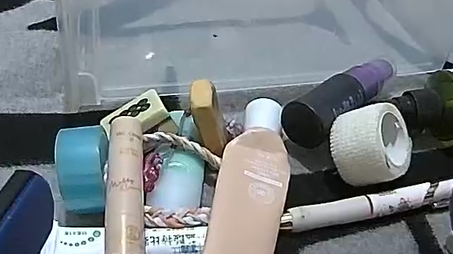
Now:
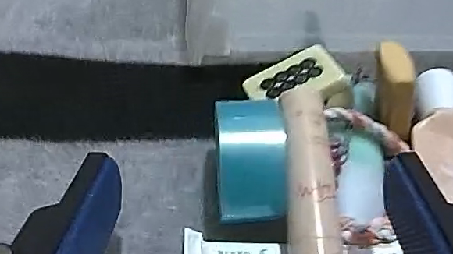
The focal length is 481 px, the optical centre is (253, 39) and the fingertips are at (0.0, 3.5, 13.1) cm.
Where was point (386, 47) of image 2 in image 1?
[196, 83]
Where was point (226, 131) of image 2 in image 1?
[62, 148]
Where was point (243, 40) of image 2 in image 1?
[110, 92]
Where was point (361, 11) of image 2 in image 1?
[219, 61]
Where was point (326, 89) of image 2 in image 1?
[149, 118]
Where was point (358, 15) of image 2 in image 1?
[217, 64]
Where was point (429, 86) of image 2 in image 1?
[251, 112]
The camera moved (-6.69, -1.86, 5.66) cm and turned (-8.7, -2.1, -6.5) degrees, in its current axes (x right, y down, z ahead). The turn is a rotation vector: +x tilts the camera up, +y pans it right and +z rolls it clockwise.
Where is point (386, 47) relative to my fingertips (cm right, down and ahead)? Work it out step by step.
In image 1: (196, 83)
Lens distortion: small
Without the rotation = (196, 83) rotated by (8.7, 2.1, 6.5) degrees = (213, 4)
Parallax in x = 213 - 386 = -173 px
Pixels from centre = 213 - 253 = -40 px
Depth = (focal length × move right - pixels from centre × move ahead) / parallax = (481 × (-6.69) - (-40) × 5.66) / (-173) = (-3217.89 - (-226.4)) / (-173) = -2991.49 / (-173) = 17.3 cm
Right of the camera = (x - centre x) × depth / focal length = (386 - 253) × 17.3 / 481 = 4.8 cm
Down from the camera = (y - centre y) × depth / focal length = (47 - 39) × 17.3 / 481 = 0.3 cm
From the fingertips = (right, down, depth) - fingertips = (4.8, 0.3, 17.3) - (0.0, 3.5, 13.1) = (4.8, -3.2, 4.2) cm
Between the fingers? no
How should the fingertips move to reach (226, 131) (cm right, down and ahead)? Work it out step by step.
In image 1: (62, 148)
Lens distortion: too large to triangulate
Depth ≈ 13.0 cm
Right of the camera = (x - centre x) × depth / focal length = (226 - 253) × 13.0 / 481 = -0.7 cm
Down from the camera = (y - centre y) × depth / focal length = (131 - 39) × 13.0 / 481 = 2.5 cm
From the fingertips = (right, down, depth) - fingertips = (-0.7, 2.5, 13.0) - (0.0, 3.5, 13.1) = (-0.7, -1.0, -0.1) cm
Between the fingers? yes
